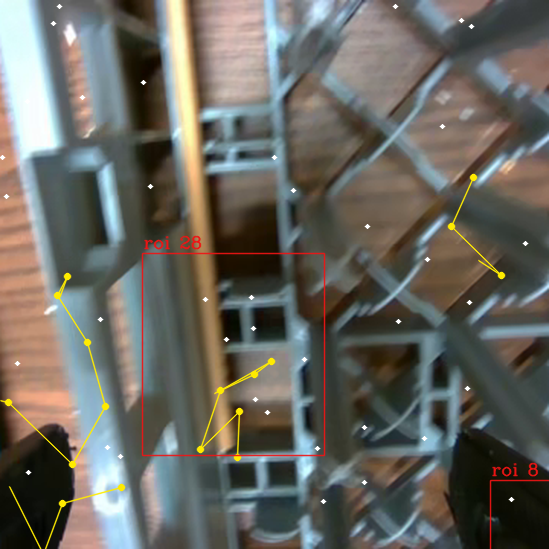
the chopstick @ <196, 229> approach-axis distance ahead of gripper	9.6 centimeters
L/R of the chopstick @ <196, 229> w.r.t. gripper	Left
